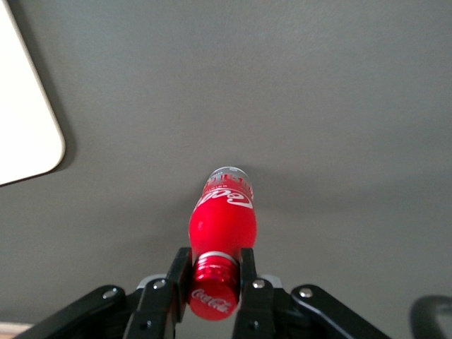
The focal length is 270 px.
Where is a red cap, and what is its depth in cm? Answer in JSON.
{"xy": [215, 286], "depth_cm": 11.9}
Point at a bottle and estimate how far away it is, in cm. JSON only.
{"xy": [222, 229], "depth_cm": 15.6}
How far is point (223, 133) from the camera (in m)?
0.310
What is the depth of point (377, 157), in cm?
31.4
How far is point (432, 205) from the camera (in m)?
0.324
